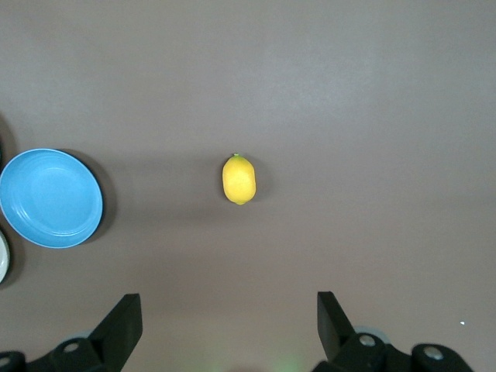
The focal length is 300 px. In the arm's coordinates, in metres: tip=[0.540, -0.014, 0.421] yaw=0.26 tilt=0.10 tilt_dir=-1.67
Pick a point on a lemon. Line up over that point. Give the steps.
Lemon: pixel (238, 170)
Spot straight below the gripper: (248, 177)
Offset right in the picture ~ -0.018 m
Offset up in the picture ~ 0.012 m
Picture right, in the arm's axes = (cos(yaw), sin(yaw)) = (cos(0.26), sin(0.26)) = (0.966, 0.257)
Picture up, in the arm's axes = (-sin(yaw), cos(yaw)) = (-0.257, 0.966)
Move = offset right * picture right + offset up * picture up = -0.018 * (0.966, 0.257) + 0.012 * (-0.257, 0.966) = (-0.020, 0.007) m
Goal = tip + move = (0.540, -0.014) + (-0.020, 0.007) = (0.520, -0.007) m
Length of the move = sqrt((-0.020)**2 + 0.007**2) = 0.021 m
Lined up before the move (within 0.02 m)? 0.021 >= 0.02, so no
